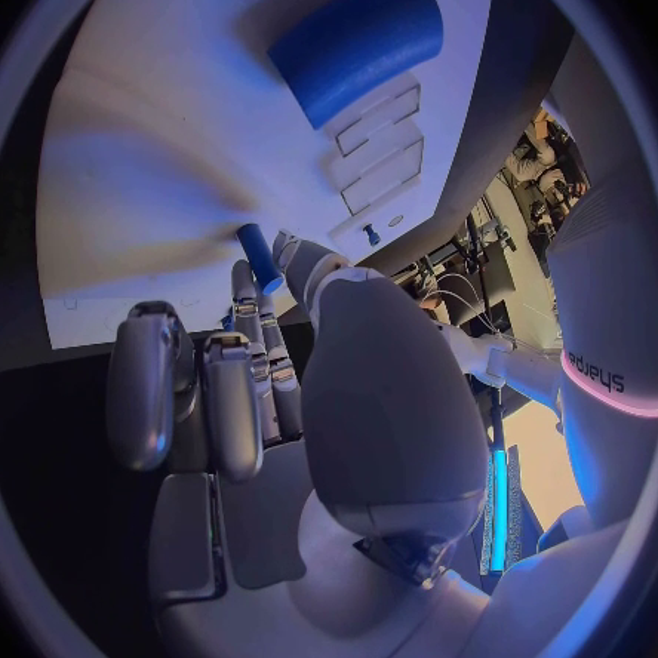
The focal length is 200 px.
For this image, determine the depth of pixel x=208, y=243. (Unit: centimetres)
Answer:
About 12.6 cm
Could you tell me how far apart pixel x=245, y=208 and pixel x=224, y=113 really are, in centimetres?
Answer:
About 6.1 cm
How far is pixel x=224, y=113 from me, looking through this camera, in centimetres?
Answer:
About 5.9 cm
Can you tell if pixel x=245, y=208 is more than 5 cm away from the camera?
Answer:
Yep
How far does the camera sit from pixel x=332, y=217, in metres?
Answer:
About 0.182 m
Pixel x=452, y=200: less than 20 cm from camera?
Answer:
Nope
